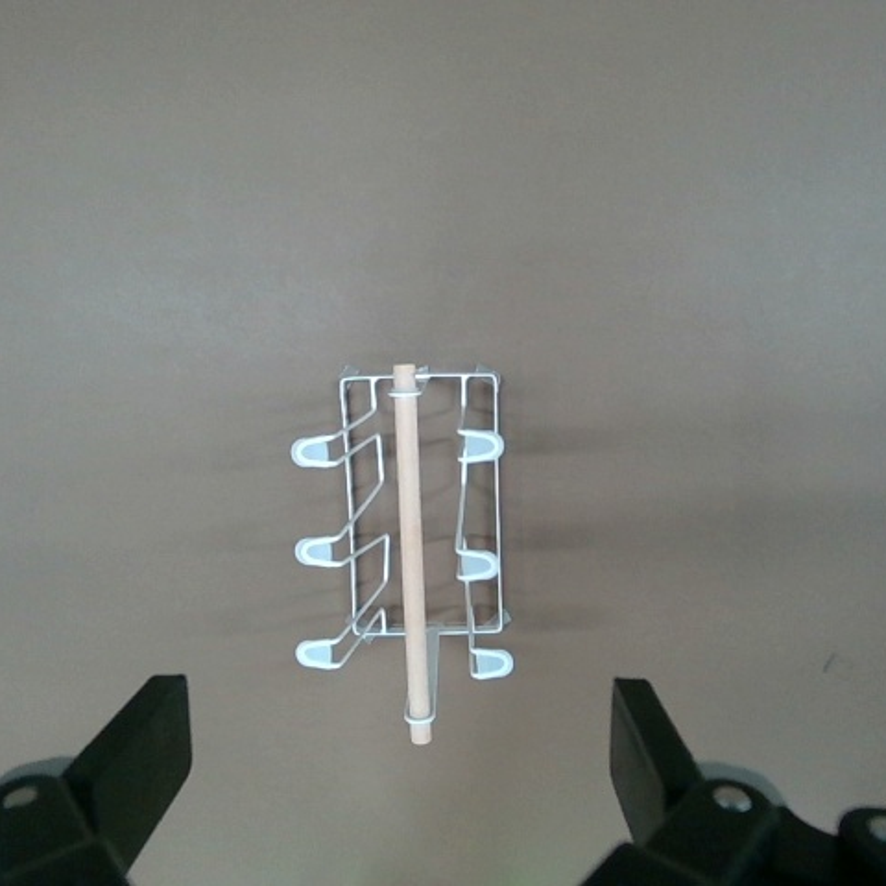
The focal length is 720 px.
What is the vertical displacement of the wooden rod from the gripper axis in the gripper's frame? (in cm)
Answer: 8.7 centimetres up
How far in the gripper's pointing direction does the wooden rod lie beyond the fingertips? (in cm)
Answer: about 28.1 centimetres
